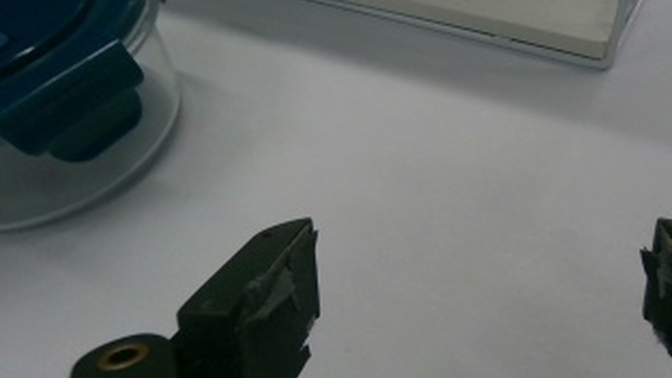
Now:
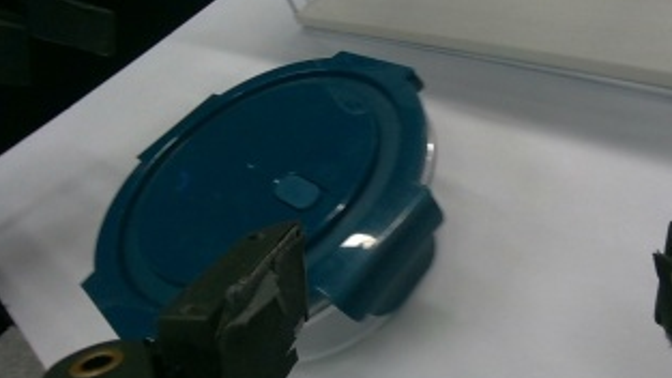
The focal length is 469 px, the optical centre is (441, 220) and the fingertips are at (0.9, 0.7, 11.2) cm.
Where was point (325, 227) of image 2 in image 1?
[7, 66]
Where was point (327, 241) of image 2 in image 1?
[7, 79]
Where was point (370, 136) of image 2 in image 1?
out of view
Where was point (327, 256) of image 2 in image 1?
[1, 88]
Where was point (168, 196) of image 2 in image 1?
out of view
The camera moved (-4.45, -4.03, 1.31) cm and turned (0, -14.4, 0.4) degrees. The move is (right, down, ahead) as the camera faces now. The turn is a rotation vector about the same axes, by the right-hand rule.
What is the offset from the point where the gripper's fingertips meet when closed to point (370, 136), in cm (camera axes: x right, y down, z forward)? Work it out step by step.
Match in image 1: out of view, so can't triangulate
Estimated depth ~ 18.2 cm
Right of the camera = (x - centre x) * depth / focal length = (370 - 441) * 18.2 / 469 = -2.8 cm
Down from the camera = (y - centre y) * depth / focal length = (136 - 220) * 18.2 / 469 = -3.3 cm
Offset = (right, down, depth) - fingertips = (-2.8, -3.3, 18.2) - (0.9, 0.7, 11.2) = (-3.7, -4.0, 7.0) cm
Between the fingers? no
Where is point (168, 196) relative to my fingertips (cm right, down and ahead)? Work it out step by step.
Match in image 1: out of view, so can't triangulate
Estimated depth ~ 19.7 cm
Right of the camera = (x - centre x) * depth / focal length = (168 - 441) * 19.7 / 469 = -11.5 cm
Down from the camera = (y - centre y) * depth / focal length = (196 - 220) * 19.7 / 469 = -1.0 cm
Offset = (right, down, depth) - fingertips = (-11.5, -1.0, 19.7) - (0.9, 0.7, 11.2) = (-12.4, -1.7, 8.5) cm
Between the fingers? no
